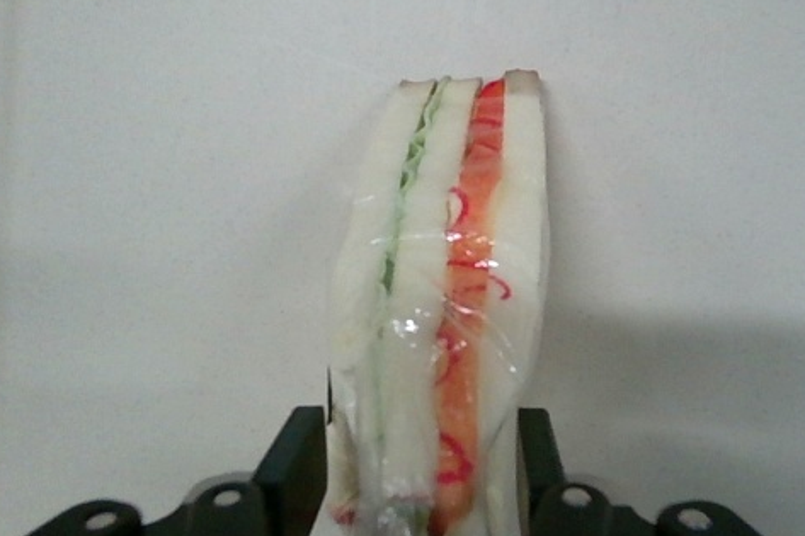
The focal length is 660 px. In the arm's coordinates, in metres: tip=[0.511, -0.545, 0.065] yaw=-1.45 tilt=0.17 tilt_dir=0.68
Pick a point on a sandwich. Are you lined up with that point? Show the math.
Sandwich: at (443, 322)
Spot straight below the gripper: (423, 437)
Error right in the image ≈ 0.008 m
Error up in the image ≈ 0.032 m
Image right, in the arm's axes = (cos(yaw), sin(yaw)) = (cos(-1.45), sin(-1.45)) = (0.121, -0.993)
Image up, in the arm's axes = (-sin(yaw), cos(yaw)) = (0.993, 0.121)
Move = error right · image right + error up · image up = 0.008 · (0.121, -0.993) + 0.032 · (0.993, 0.121) = (0.033, -0.004) m
New position = tip + move = (0.511, -0.545) + (0.033, -0.004) = (0.544, -0.549) m
Distance to move = √(0.033² + (-0.004)²) = 0.033 m
Lined up (within 0.02 m)? 0.033 ≥ 0.02, so no
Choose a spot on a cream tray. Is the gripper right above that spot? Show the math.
Cream tray: at (130, 65)
Spot straight below the gripper: (423, 437)
Error right in the image ≈ -0.111 m
Error up in the image ≈ 0.108 m
Image right, in the arm's axes = (cos(yaw), sin(yaw)) = (cos(-1.45), sin(-1.45)) = (0.121, -0.993)
Image up, in the arm's axes = (-sin(yaw), cos(yaw)) = (0.993, 0.121)
Move = error right · image right + error up · image up = -0.111 · (0.121, -0.993) + 0.108 · (0.993, 0.121) = (0.094, 0.123) m
New position = tip + move = (0.511, -0.545) + (0.094, 0.123) = (0.605, -0.422) m
Distance to move = √(0.094² + 0.123²) = 0.155 m
Lined up (within 0.02 m)? 0.155 ≥ 0.02, so no
